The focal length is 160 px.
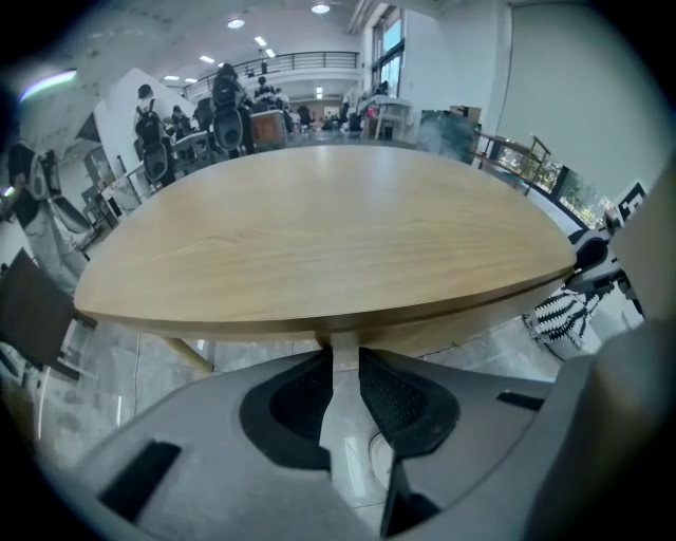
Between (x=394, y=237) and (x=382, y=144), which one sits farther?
(x=382, y=144)

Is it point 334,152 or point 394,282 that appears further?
point 334,152

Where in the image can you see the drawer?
[454, 331]

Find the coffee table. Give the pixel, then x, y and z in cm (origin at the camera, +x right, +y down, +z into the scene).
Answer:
(317, 231), at (-1.6, -2.4, 9.7)

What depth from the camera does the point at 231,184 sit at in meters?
0.18

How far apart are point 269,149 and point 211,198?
2.39 meters

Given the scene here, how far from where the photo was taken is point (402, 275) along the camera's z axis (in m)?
0.07

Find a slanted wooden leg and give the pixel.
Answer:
(189, 353)

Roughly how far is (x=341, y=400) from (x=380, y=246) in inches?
17.99

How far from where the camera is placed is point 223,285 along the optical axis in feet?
0.22

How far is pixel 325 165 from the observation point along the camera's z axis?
0.21 m

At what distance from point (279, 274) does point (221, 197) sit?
0.521ft

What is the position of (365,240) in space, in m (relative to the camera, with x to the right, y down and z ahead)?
(0.013, -0.018, 0.092)

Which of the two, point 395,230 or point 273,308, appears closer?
point 273,308

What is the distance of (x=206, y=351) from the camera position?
1.374ft

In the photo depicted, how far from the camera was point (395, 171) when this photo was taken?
19.7 centimetres

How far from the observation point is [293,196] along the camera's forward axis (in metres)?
0.14

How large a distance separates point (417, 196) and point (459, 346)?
1.836ft

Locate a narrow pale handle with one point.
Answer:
(344, 349)

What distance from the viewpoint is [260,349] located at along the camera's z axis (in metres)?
0.45

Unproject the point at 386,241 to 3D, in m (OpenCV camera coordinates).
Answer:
(0.025, -0.017, 0.091)
